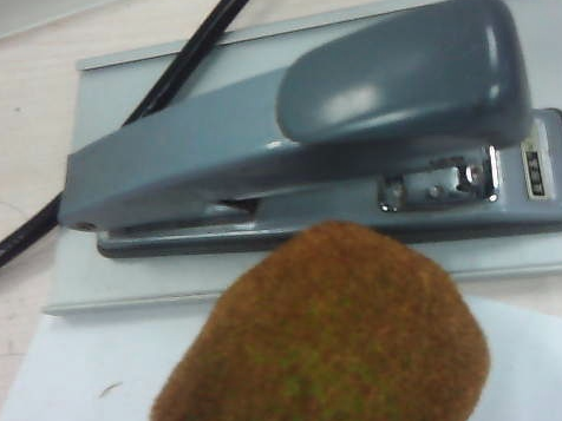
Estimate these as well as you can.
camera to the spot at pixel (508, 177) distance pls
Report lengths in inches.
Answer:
5.1
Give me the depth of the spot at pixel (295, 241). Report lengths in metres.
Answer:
0.108
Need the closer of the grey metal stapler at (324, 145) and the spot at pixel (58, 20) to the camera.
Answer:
grey metal stapler at (324, 145)
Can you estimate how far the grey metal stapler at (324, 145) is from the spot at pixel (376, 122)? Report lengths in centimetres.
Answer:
1.2
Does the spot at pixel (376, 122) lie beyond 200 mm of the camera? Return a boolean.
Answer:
false
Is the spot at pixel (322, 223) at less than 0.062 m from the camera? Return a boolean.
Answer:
false
